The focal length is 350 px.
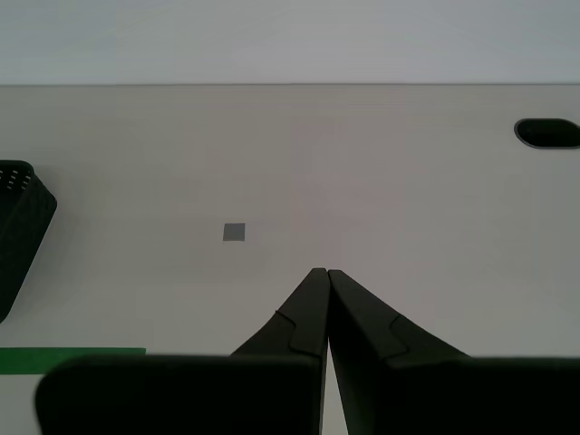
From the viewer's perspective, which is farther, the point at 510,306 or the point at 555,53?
the point at 555,53

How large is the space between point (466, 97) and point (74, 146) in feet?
1.869

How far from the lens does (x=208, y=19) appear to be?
1.557 ft

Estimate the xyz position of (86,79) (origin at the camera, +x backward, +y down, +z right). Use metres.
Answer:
(-0.546, -0.222, -0.332)

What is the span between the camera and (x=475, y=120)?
0.491m

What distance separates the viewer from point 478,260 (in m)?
0.382

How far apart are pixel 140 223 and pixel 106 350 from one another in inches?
5.75

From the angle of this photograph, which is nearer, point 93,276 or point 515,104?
point 93,276

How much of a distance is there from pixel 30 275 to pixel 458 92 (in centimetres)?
60.5

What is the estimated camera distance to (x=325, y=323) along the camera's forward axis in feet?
0.233

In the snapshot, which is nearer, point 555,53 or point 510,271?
point 510,271

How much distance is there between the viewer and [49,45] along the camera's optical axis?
0.504 metres

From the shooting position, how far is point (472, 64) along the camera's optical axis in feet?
1.698

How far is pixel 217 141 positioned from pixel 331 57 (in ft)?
0.690

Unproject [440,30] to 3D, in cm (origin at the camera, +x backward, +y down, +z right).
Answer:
(-48.2, -26.3, 20.1)

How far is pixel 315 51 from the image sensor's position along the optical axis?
0.507 meters

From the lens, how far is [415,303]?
1.157ft

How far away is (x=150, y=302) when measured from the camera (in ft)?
1.173

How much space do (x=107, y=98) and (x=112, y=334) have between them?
0.376m

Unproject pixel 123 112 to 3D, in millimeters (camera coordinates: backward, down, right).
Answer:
(-518, -159, -258)

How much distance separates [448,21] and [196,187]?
40.6 cm
